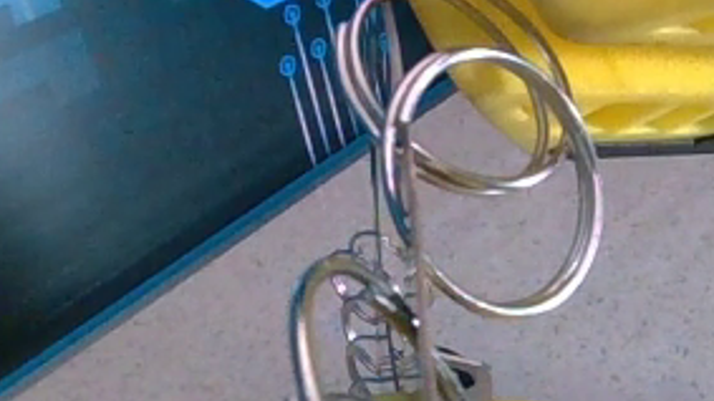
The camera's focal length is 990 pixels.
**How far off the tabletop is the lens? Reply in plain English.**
The lens's height over the tabletop is 38.2 centimeters.

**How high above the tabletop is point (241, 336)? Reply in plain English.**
Measured up from the tabletop, point (241, 336) is at 0.0 centimeters.

